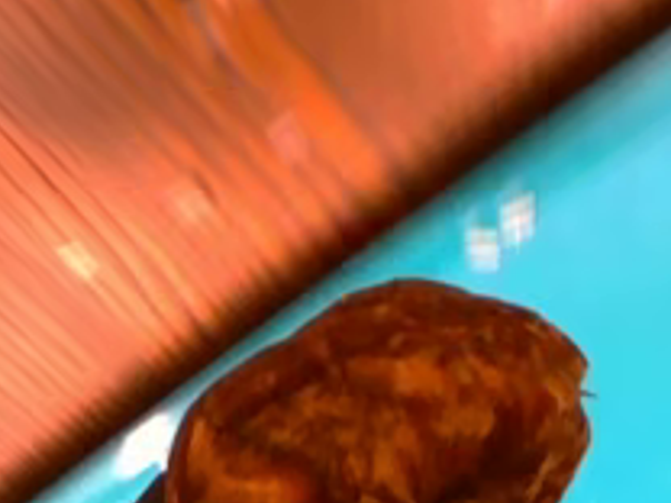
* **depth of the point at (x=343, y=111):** 19.4 cm
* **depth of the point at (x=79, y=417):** 23.2 cm
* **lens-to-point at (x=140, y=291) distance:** 21.5 cm
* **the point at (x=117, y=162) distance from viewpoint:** 20.0 cm
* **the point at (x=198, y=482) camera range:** 8.1 cm
